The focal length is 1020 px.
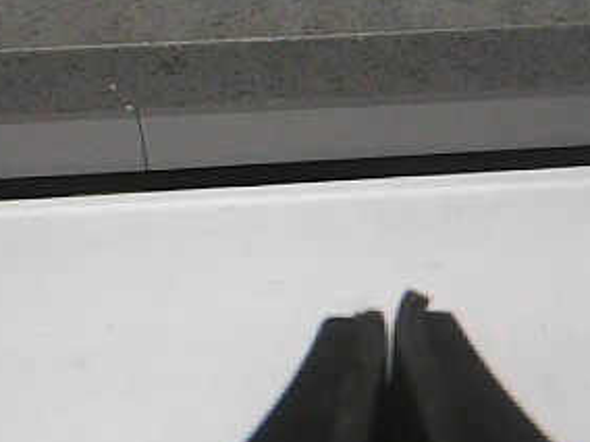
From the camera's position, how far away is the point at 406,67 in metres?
0.555

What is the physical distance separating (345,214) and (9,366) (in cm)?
19.2

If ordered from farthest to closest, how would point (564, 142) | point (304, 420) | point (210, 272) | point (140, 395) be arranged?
point (564, 142) > point (210, 272) > point (140, 395) > point (304, 420)

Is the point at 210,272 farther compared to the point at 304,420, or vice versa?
the point at 210,272

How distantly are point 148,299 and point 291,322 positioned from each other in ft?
0.250

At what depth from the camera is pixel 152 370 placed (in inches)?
19.13

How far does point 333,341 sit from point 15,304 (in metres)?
0.441

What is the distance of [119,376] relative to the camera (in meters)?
0.484

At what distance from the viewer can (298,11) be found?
0.572m

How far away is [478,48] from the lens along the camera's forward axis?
54.7 centimetres

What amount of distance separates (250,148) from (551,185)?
177 millimetres

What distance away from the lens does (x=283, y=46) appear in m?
0.548

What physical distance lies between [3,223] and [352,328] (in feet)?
1.639

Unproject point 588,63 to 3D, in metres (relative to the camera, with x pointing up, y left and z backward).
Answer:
(0.088, -0.163, -0.552)

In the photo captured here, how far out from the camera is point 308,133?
1.931 ft

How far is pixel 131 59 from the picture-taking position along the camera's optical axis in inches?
21.78

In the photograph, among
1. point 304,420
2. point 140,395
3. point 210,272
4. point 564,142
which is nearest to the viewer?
point 304,420

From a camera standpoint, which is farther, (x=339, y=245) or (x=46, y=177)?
(x=46, y=177)

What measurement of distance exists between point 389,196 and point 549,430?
191mm

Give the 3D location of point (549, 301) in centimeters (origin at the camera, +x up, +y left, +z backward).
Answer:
(-4.0, -12.6, -50.2)

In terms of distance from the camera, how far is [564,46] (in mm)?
546

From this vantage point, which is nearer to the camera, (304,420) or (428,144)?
(304,420)

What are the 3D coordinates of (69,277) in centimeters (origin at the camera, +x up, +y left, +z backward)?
(-2.8, 11.6, -54.8)
